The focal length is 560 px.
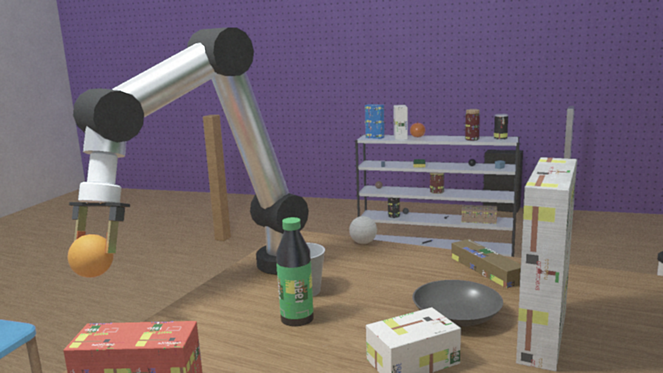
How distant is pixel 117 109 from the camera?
3.099ft

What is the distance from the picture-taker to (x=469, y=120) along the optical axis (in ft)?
9.048

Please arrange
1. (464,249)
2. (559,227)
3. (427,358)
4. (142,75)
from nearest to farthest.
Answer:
1. (559,227)
2. (427,358)
3. (142,75)
4. (464,249)

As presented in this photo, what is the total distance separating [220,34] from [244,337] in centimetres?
53.2

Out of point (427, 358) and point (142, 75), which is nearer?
point (427, 358)

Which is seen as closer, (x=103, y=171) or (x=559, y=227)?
(x=559, y=227)

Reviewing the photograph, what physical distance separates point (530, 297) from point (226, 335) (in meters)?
0.501

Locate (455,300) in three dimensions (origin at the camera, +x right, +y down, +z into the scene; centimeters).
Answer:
(23.0, 21.1, 104.0)

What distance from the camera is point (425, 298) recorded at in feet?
3.373

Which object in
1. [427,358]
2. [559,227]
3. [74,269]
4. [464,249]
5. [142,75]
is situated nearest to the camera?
[559,227]

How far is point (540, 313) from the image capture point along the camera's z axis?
2.655 feet

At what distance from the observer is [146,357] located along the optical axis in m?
0.736

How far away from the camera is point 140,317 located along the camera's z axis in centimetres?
268.4

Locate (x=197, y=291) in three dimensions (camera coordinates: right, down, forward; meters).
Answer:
(-0.270, 0.213, 1.134)

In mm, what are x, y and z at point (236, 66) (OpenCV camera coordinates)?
(-175, -220, 1032)

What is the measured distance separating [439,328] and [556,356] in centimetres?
17.2

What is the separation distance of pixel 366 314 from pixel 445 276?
22.8 centimetres

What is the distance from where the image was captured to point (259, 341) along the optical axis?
93.7 centimetres

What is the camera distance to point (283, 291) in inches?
38.20

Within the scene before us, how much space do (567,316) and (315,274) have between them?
1.498 ft

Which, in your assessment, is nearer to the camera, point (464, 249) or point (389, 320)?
point (389, 320)

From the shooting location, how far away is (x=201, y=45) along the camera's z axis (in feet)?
3.352

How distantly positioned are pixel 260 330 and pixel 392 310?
0.242m
